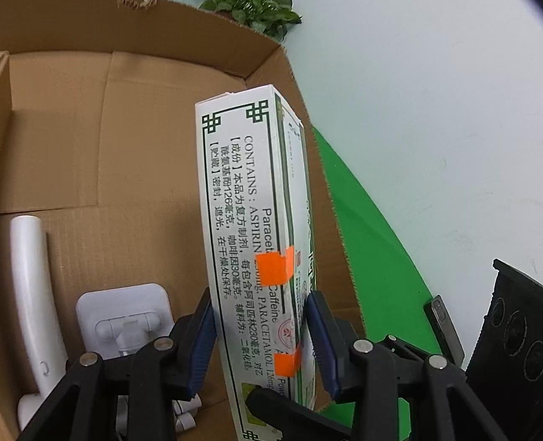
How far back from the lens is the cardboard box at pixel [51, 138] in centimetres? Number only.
13.5
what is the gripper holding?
a white and green medicine box with orange patches
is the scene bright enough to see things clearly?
yes, it's evenly lit and the main objects are easy to see.
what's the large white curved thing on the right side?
a round white table or stool top
